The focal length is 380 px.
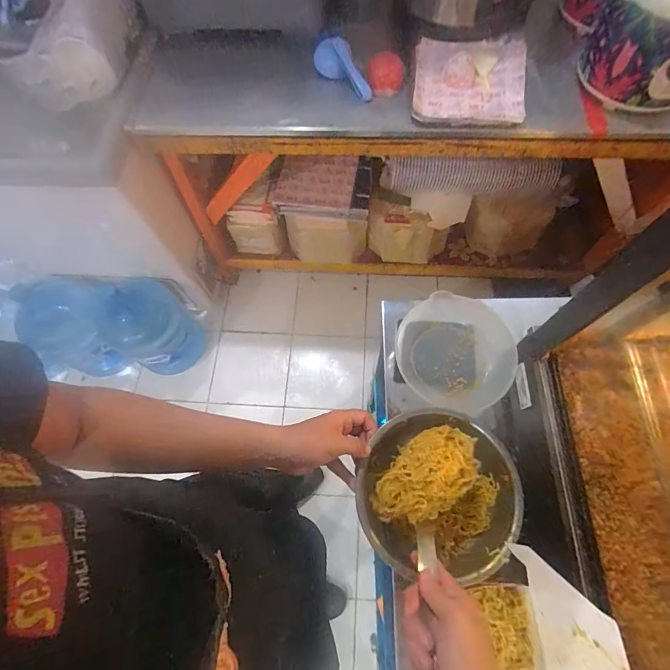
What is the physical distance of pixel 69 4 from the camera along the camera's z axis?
2.669ft

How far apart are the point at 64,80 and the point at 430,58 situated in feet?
2.75

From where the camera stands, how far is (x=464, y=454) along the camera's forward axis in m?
0.46

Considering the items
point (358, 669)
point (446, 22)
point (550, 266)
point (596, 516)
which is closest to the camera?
point (596, 516)

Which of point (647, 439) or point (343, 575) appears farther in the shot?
point (343, 575)

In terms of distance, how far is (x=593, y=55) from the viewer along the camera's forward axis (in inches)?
31.87

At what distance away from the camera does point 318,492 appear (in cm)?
126.8

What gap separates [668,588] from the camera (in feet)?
1.22

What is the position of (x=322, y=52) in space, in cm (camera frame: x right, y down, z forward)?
(-2.9, -63.8, 85.7)

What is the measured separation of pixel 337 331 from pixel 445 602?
1177mm

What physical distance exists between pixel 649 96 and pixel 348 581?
57.09 inches

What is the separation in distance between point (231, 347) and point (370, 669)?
1140mm

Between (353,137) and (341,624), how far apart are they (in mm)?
1384

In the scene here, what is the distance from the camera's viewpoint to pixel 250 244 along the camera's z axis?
4.337 ft

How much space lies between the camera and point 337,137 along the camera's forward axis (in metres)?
0.86

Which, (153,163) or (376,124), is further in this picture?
(153,163)

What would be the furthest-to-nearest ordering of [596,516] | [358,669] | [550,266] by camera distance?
[550,266], [358,669], [596,516]

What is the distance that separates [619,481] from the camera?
0.41 meters

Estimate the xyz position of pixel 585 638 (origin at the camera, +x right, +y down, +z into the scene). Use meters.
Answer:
(0.237, 0.287, 0.359)

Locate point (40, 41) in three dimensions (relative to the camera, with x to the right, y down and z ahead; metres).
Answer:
(-0.647, -0.646, 0.834)

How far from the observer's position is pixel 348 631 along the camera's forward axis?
3.813ft

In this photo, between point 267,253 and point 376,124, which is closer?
point 376,124

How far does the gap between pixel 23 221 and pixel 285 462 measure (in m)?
1.27
